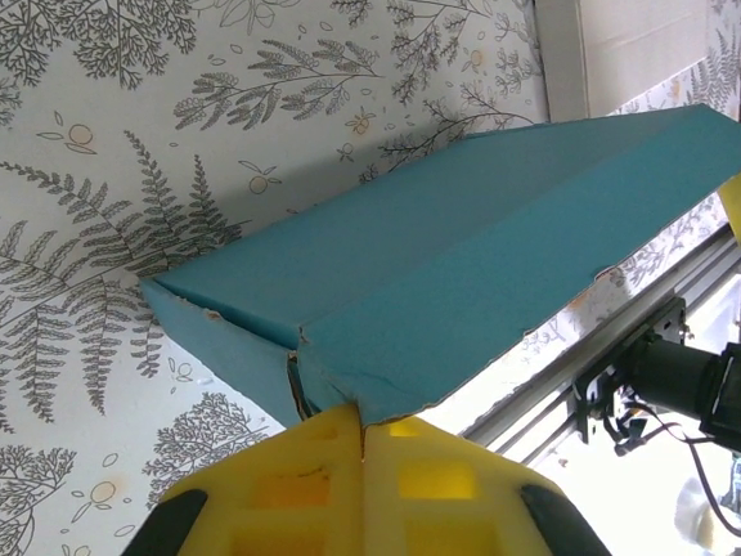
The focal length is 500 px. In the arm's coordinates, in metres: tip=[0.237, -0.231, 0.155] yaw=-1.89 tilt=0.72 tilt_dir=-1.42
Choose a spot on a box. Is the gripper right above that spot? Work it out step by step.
Box: pixel (453, 261)
Going straight down, the gripper lands at: (283, 380)
Gap right in the picture ≈ 0.033 m
Gap up in the picture ≈ 0.027 m
Picture right, in the arm's axes = (cos(yaw), sin(yaw)) = (cos(-1.89), sin(-1.89)) = (-0.314, -0.949)
Picture up, in the arm's axes = (-sin(yaw), cos(yaw)) = (0.949, -0.314)
Move = gap right × picture right + gap up × picture up = 0.033 × (-0.314, -0.949) + 0.027 × (0.949, -0.314) = (0.015, -0.040) m
Goal = tip + move = (0.237, -0.231) + (0.015, -0.040) = (0.252, -0.271) m
Length of the move = √(0.015² + (-0.040)²) = 0.043 m
Lined up (within 0.02 m)? 0.043 ≥ 0.02, so no
